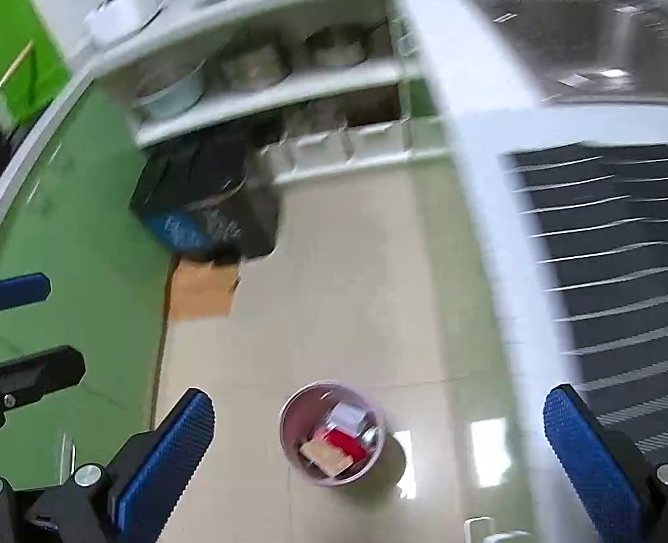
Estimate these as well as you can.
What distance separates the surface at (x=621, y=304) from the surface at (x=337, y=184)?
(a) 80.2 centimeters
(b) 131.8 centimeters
b
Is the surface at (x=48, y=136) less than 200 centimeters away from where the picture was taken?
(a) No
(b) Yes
b
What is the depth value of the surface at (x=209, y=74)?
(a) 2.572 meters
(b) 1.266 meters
b
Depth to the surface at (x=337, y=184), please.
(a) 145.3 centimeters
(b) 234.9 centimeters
a
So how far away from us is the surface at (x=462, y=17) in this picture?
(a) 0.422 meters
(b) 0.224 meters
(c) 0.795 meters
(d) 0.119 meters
a
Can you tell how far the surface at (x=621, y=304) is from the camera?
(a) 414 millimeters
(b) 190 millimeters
b
